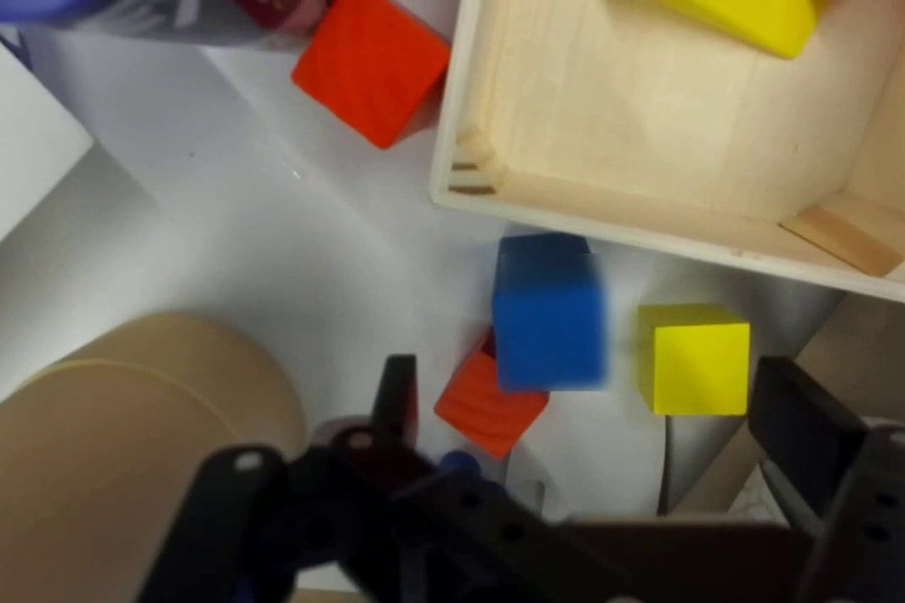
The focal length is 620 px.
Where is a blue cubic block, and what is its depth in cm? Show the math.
Position in the image: (549, 296)
Edge pixels: (492, 315), (604, 309)
Size in the image = sqrt((604 - 492)^2 + (315 - 309)^2) = 112 px
Actual size ≈ 2.8 cm
Distance from the camera = focal length * actual size / size in the image = 620 * 2.8 / 112 = 15.5 cm
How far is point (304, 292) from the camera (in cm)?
22.6
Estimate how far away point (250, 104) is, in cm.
20.3
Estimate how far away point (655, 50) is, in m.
0.189
